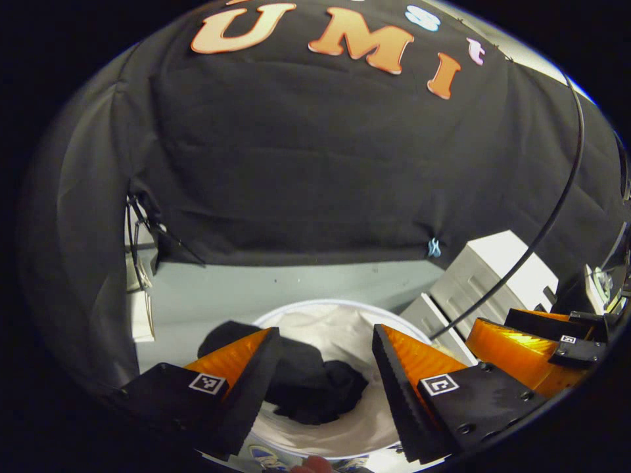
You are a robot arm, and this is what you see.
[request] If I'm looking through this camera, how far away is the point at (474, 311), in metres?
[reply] 0.452
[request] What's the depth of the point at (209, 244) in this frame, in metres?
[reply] 0.941
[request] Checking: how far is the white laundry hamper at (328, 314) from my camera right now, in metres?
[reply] 0.425
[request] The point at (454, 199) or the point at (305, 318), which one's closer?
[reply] point at (305, 318)
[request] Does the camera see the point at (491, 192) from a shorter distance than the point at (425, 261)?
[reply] Yes
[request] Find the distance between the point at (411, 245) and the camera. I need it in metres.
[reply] 1.169
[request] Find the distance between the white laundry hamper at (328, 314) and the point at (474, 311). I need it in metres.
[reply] 0.445
